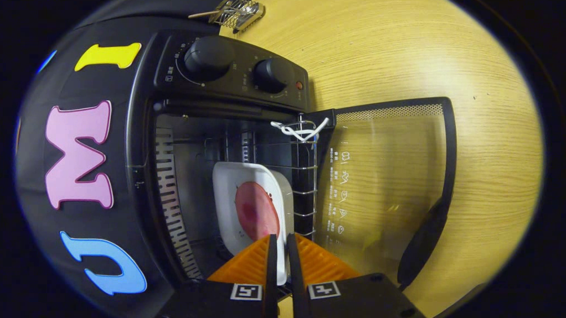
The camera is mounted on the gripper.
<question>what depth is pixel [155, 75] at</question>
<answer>8.5 cm</answer>
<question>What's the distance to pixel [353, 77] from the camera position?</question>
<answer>18.0 cm</answer>
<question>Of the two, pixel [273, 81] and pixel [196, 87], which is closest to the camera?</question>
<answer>pixel [196, 87]</answer>
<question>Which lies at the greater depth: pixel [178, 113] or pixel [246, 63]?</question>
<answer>pixel [246, 63]</answer>
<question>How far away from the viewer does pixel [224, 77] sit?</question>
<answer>12.2 cm</answer>
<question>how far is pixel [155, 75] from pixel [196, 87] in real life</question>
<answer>3.3 cm</answer>
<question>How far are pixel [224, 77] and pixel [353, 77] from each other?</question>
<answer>14.4 cm</answer>
